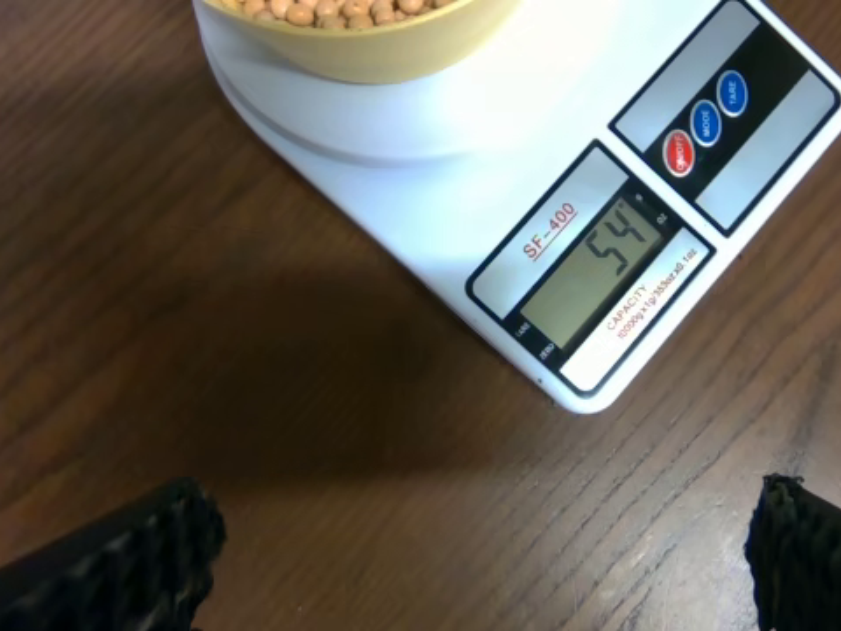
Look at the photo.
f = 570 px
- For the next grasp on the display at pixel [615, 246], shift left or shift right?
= right
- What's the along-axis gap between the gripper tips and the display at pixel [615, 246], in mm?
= 108
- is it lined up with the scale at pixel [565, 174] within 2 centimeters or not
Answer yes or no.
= No
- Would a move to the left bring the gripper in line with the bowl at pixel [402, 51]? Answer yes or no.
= Yes
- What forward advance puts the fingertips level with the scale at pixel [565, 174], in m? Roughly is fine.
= 0.12
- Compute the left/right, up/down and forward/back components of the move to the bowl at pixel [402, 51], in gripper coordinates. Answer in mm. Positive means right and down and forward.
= -22, -69, 93
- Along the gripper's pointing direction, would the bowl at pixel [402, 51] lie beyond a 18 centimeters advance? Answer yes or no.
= No
